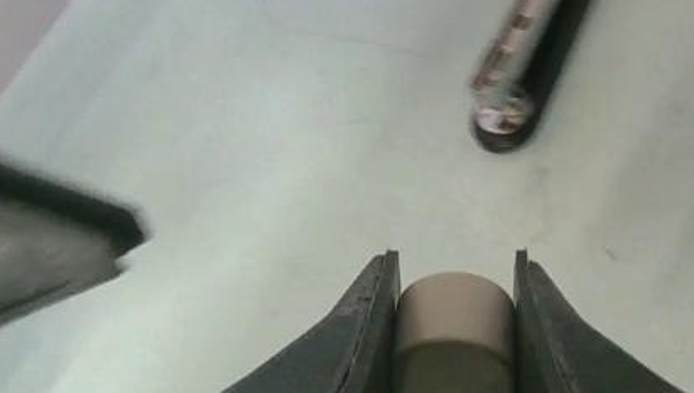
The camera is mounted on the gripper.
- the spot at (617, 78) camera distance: 34.4 centimetres
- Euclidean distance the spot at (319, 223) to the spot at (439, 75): 10.7 centimetres
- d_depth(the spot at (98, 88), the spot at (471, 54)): 19.0 centimetres
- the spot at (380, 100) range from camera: 42.4 centimetres
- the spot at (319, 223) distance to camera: 40.7 centimetres
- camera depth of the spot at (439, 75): 40.8 centimetres
